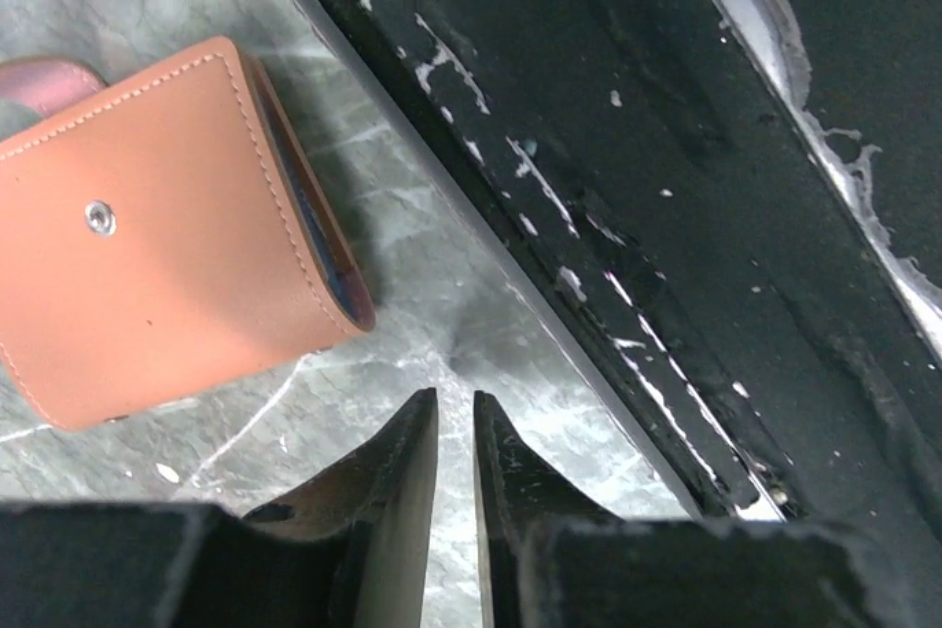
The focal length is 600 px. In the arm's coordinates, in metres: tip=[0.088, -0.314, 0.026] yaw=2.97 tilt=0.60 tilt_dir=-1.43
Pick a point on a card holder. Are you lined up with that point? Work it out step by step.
Card holder: at (143, 237)
Going straight down, the gripper lands at: (469, 379)
Offset right in the picture ≈ -0.077 m
Offset up in the picture ≈ 0.039 m
Picture right, in the arm's axes = (cos(yaw), sin(yaw)) = (cos(2.97), sin(2.97)) = (-0.985, 0.171)
Picture up, in the arm's axes = (-sin(yaw), cos(yaw)) = (-0.171, -0.985)
Move = offset right × picture right + offset up × picture up = -0.077 × (-0.985, 0.171) + 0.039 × (-0.171, -0.985) = (0.069, -0.052) m
Target = tip + move = (0.088, -0.314) + (0.069, -0.052) = (0.157, -0.366) m
Length of the move = √(0.069² + (-0.052)²) = 0.086 m
Lined up (within 0.02 m)? 0.086 ≥ 0.02, so no
